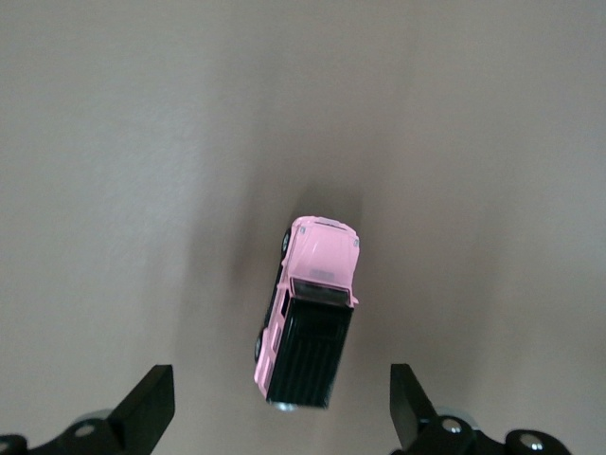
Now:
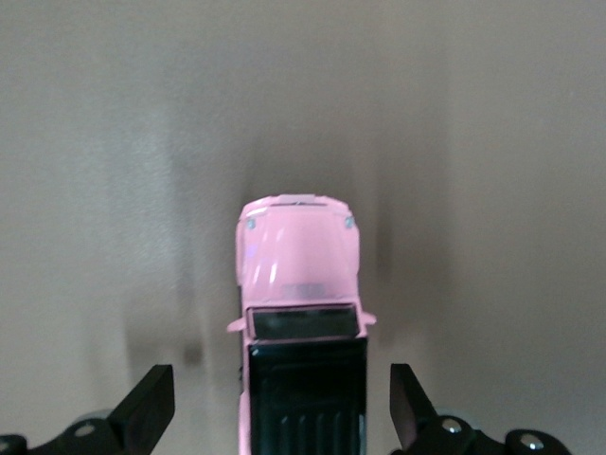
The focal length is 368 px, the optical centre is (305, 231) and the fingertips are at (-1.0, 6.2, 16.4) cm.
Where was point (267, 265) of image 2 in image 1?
[306, 256]
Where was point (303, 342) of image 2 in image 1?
[320, 302]
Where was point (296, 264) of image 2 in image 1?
[322, 260]
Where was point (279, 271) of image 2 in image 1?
[312, 261]
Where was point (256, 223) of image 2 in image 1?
[305, 230]
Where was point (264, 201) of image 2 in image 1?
[311, 218]
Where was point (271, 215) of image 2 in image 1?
[314, 228]
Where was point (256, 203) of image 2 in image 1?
[306, 218]
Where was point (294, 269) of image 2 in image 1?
[320, 262]
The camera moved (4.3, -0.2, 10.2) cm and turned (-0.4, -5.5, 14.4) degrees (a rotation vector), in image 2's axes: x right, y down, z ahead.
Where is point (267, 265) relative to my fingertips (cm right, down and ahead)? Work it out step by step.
In image 1: (306, 256)
Lens distortion: small
Corrected for the turn = (306, 256) rotated by (0.4, 5.5, -14.4) degrees = (347, 248)
Disparity in x = 347 - 267 = 80 px
Pixels from centre = 347 - 305 = 42 px
Depth = (focal length × move right - pixels from centre × move ahead) / disparity = (368 × 4.3 - 42 × 10.2) / 80 = (1582.4 - 428.4) / 80 = 1154 / 80 = 14.4 cm
Right of the camera = (x - centre x) × depth / focal length = (267 - 305) × 14.4 / 368 = -1.5 cm
Down from the camera = (y - centre y) × depth / focal length = (265 - 231) × 14.4 / 368 = 1.3 cm
From the fingertips = (right, down, depth) - fingertips = (-1.5, 1.3, 14.4) - (-1.0, 6.2, 16.4) = (-0.5, -4.9, -2.0) cm
Between the fingers? no
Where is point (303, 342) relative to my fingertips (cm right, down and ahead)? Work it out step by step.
In image 1: (320, 302)
Lens distortion: small
Corrected for the turn = (320, 302) rotated by (0.4, 5.5, -14.4) degrees = (372, 290)
Disparity in x = 372 - 303 = 69 px
Pixels from centre = 372 - 305 = 67 px
Depth = (focal length × move right - pixels from centre × move ahead) / disparity = (368 × 4.3 - 67 × 10.2) / 69 = (1582.4 - 683.4) / 69 = 899 / 69 = 13.0 cm
Right of the camera = (x - centre x) × depth / focal length = (303 - 305) × 13.0 / 368 = -0.1 cm
Down from the camera = (y - centre y) × depth / focal length = (342 - 231) × 13.0 / 368 = 3.9 cm
From the fingertips = (right, down, depth) - fingertips = (-0.1, 3.9, 13.0) - (-1.0, 6.2, 16.4) = (0.9, -2.3, -3.4) cm
Between the fingers? no
